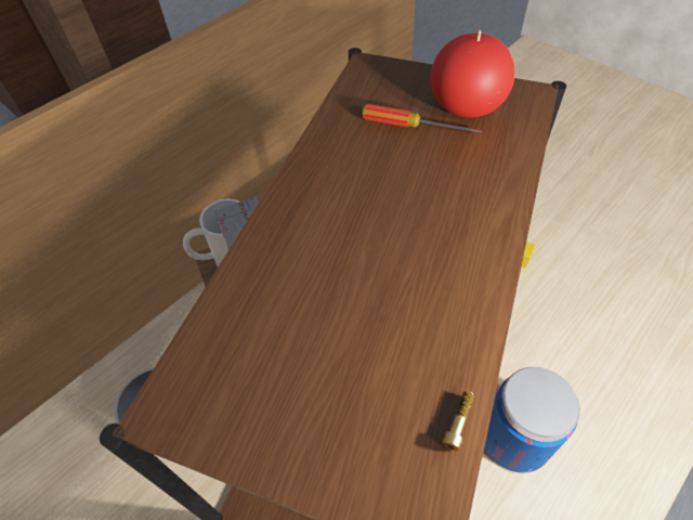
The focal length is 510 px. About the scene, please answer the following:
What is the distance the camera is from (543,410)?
0.543m

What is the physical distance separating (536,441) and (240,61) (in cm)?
90.8

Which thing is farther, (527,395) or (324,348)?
(527,395)

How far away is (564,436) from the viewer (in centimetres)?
53.4

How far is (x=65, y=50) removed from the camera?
77.89 inches

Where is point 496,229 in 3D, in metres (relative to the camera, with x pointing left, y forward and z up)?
(-0.133, 0.458, 0.027)

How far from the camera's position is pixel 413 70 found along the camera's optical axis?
609 mm

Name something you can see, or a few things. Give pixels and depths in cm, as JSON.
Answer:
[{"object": "jar", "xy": [531, 419], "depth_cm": 53.8}, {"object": "bolt", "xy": [458, 423], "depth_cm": 34.5}, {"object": "screwdriver", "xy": [402, 117], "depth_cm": 53.7}]

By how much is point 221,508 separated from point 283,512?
73 mm

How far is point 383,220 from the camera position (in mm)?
470

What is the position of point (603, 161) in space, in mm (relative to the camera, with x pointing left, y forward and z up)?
(-471, 943, 180)

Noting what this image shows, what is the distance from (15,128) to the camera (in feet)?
2.678

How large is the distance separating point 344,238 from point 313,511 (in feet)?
0.732

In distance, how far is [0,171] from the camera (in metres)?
0.835

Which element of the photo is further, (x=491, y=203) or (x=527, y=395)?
(x=527, y=395)

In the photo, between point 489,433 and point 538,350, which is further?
point 538,350

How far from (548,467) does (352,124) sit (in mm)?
472

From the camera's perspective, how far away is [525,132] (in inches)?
21.03
